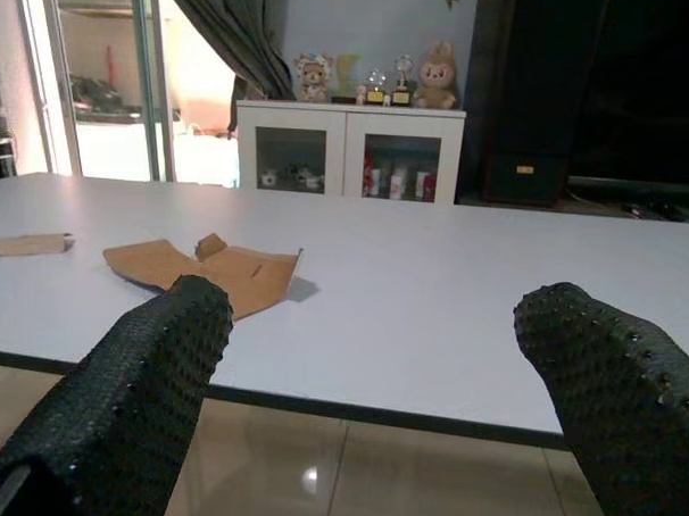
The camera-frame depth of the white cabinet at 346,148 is 134 centimetres.
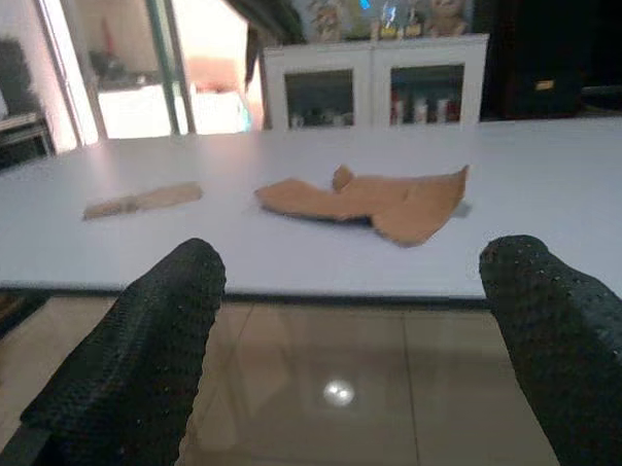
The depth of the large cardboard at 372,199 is 48 centimetres.
